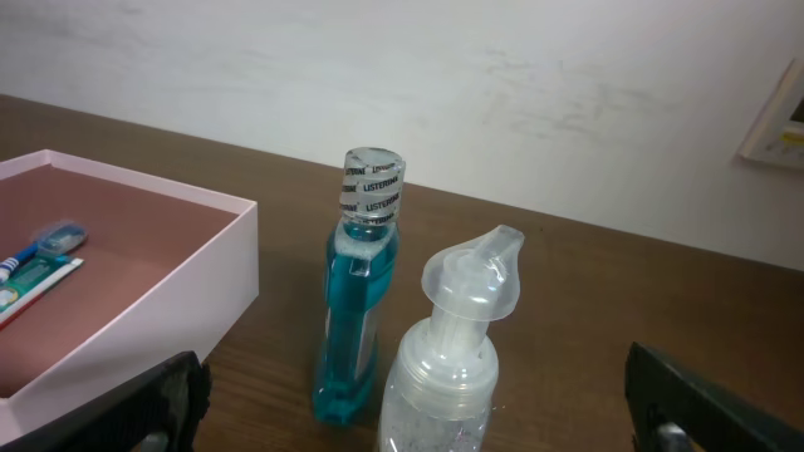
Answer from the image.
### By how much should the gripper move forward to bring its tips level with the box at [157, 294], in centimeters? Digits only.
11.0

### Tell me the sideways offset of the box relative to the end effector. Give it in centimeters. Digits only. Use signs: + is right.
-13.0

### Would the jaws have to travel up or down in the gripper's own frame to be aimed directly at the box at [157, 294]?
down

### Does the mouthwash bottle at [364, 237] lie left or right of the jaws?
left

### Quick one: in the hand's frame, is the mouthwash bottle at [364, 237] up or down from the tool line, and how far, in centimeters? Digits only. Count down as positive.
2.2

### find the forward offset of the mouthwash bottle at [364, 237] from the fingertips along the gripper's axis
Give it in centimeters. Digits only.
11.6

